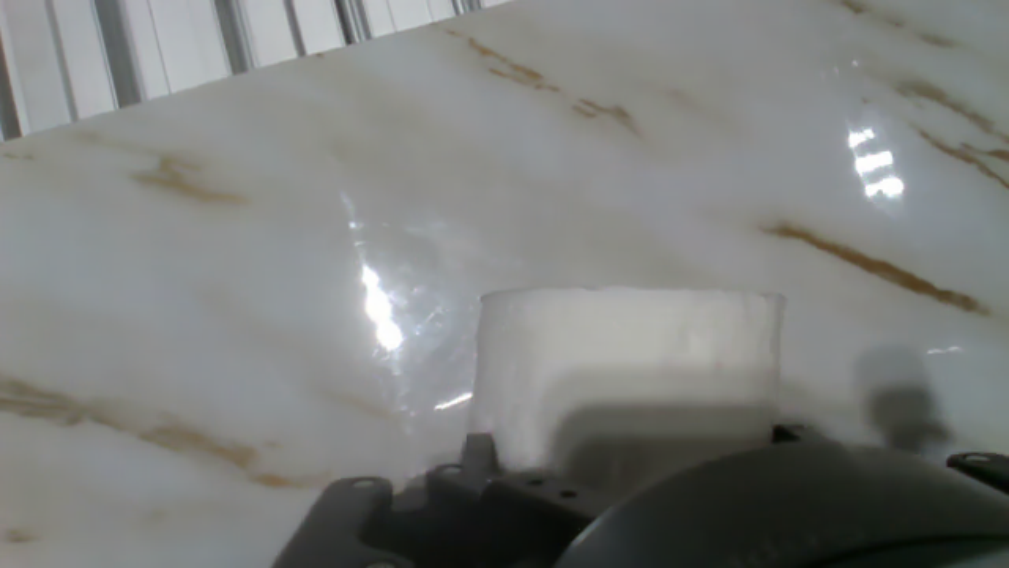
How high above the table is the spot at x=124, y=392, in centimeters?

0.0 cm

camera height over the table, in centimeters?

27.1 cm

